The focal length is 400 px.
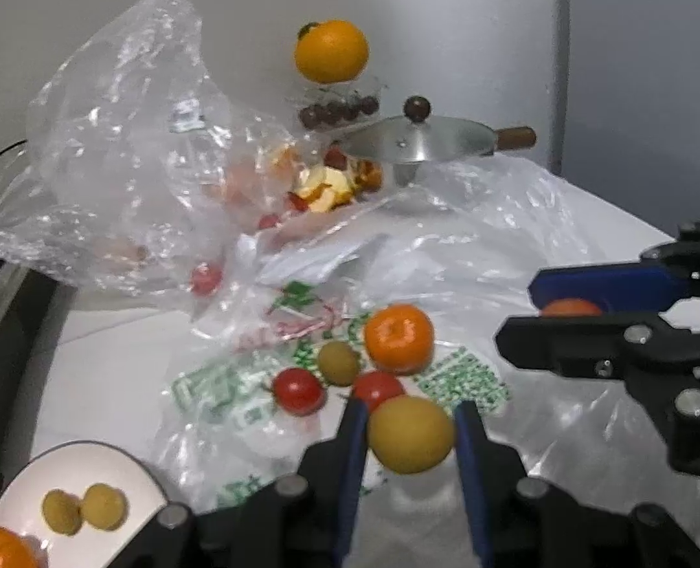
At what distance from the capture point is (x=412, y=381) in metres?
0.228

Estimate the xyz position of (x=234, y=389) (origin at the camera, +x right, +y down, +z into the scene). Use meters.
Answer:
(-0.072, 0.063, 0.230)

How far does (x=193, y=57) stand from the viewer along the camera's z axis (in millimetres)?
296

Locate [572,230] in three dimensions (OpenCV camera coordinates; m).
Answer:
(0.134, -0.035, 0.214)

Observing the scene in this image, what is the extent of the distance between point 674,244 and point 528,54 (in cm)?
78.6

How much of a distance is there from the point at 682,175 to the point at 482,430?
0.539m

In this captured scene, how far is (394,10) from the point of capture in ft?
1.802

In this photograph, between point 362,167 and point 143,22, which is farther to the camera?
point 362,167

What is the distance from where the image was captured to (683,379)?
6.2cm

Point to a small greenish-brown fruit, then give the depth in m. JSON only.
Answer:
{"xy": [338, 362], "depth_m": 0.223}

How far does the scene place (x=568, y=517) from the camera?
0.057 metres

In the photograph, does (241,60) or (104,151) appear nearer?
(104,151)

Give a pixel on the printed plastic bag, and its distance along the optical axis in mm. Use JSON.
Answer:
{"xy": [256, 394], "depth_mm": 229}

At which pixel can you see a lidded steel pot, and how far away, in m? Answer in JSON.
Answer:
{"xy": [424, 142], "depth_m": 0.367}

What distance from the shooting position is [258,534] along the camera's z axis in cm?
6.2

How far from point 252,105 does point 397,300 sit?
1.465 ft

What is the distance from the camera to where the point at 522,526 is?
62mm

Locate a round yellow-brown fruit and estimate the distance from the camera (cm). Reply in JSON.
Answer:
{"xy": [411, 433], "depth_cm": 10.4}

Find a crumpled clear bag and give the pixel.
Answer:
(113, 155)

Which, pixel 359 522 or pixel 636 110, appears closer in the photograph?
pixel 359 522

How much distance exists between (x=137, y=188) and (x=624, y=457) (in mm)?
379

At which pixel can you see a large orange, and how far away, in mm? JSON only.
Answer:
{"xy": [331, 52], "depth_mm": 439}

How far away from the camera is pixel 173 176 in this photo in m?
0.299
